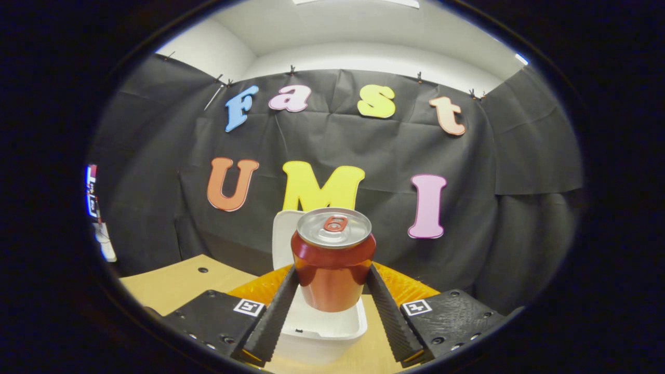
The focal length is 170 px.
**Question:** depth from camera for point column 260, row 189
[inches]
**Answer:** 28.0 in, roughly.

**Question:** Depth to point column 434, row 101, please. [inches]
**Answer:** 25.2 in, roughly.

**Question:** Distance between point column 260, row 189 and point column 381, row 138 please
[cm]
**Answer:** I get 61.7 cm.

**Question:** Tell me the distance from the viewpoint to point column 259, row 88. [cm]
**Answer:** Roughly 76.9 cm from the viewpoint.

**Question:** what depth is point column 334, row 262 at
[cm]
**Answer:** It's 9.8 cm away.

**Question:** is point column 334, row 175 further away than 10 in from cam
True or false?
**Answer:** True.

